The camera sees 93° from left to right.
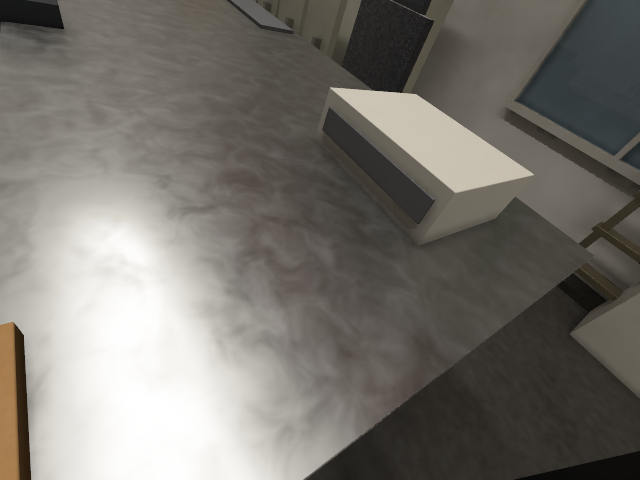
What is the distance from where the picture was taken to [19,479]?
201mm

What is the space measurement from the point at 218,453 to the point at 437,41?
3.422 m

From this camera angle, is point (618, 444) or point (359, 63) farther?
point (359, 63)

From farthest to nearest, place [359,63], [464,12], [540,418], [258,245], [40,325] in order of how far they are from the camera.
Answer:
[464,12] → [359,63] → [540,418] → [258,245] → [40,325]

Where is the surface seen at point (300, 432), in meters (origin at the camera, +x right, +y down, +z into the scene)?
(-0.018, 0.180, 0.286)

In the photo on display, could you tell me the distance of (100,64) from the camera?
0.671 meters

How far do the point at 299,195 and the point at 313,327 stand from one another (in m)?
0.256

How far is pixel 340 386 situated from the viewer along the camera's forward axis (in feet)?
1.072

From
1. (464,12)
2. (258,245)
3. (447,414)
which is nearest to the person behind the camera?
(258,245)

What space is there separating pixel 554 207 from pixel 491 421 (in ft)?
5.975

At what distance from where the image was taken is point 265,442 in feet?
0.896

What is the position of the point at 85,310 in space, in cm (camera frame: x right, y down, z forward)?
(-23.6, 7.1, 30.8)

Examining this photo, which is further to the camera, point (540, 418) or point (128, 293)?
point (540, 418)

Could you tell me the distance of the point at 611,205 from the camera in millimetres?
2076

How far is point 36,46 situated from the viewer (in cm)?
64.7

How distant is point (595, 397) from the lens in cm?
151.2

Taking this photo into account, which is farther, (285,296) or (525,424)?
(525,424)

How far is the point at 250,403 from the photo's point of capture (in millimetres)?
291

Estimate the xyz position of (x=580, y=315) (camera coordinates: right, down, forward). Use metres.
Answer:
(1.649, 0.478, 1.938)

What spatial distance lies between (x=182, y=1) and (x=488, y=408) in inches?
82.67

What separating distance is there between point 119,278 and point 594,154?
2.726m

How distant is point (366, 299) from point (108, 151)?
0.458 m

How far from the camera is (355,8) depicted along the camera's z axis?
2.281 meters
